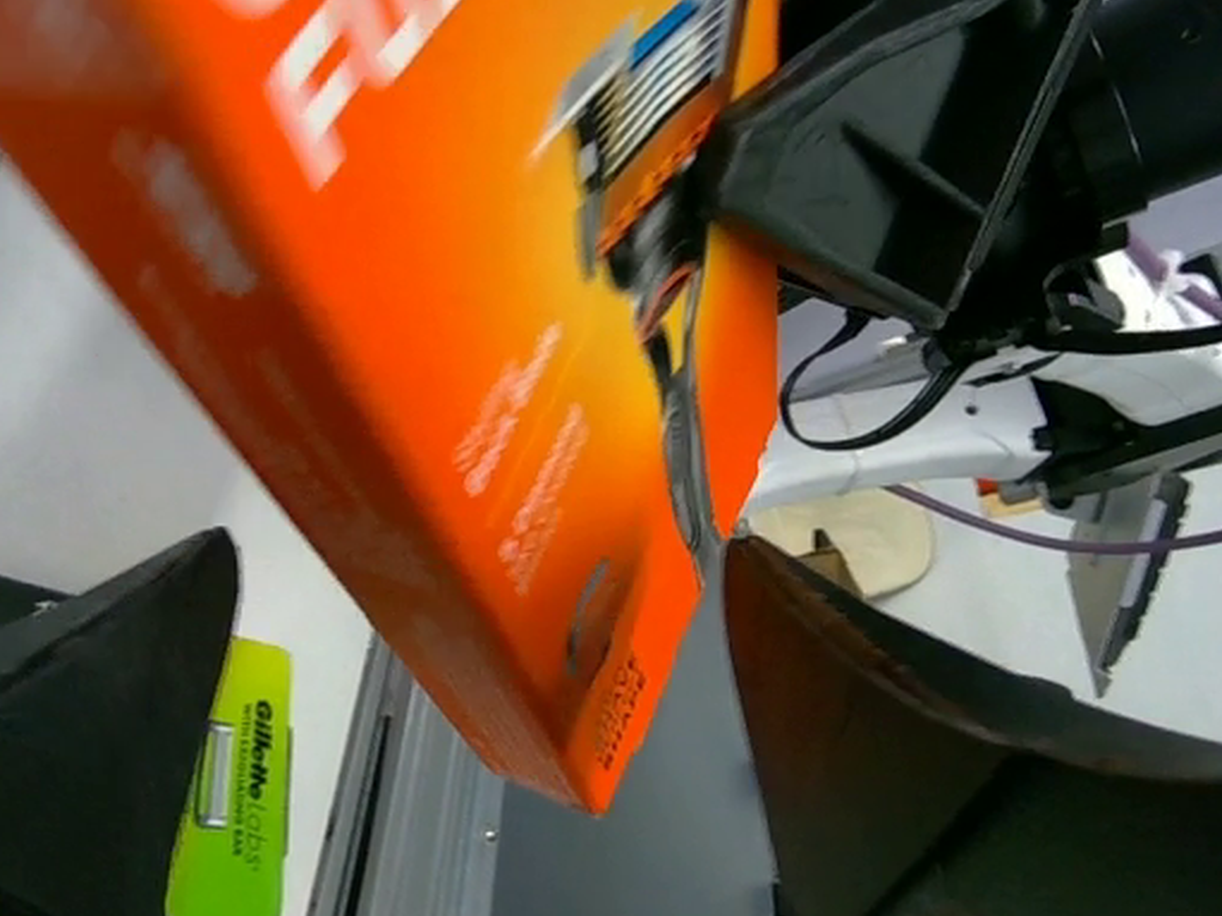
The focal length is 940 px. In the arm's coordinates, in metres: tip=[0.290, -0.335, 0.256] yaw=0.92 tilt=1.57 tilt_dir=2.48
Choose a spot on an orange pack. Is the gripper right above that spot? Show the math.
Orange pack: pixel (362, 118)
Spot straight below the gripper: (482, 549)
Gap right in the picture ≈ -0.073 m
Gap up in the picture ≈ -0.014 m (as if seen from straight overhead; perspective puts the point's pixel above the landing spot)
Picture right, in the arm's axes = (cos(yaw), sin(yaw)) = (cos(0.92), sin(0.92)) = (0.606, 0.796)
Picture up, in the arm's axes = (-sin(yaw), cos(yaw)) = (-0.796, 0.606)
Move = gap right × picture right + gap up × picture up = -0.073 × (0.606, 0.796) + (-0.014) × (-0.796, 0.606) = (-0.033, -0.067) m
New position = tip + move = (0.290, -0.335) + (-0.033, -0.067) = (0.257, -0.402) m
Distance to move = √((-0.033)² + (-0.067)²) = 0.075 m
Lined up (within 0.02 m)? 0.075 ≥ 0.02, so no
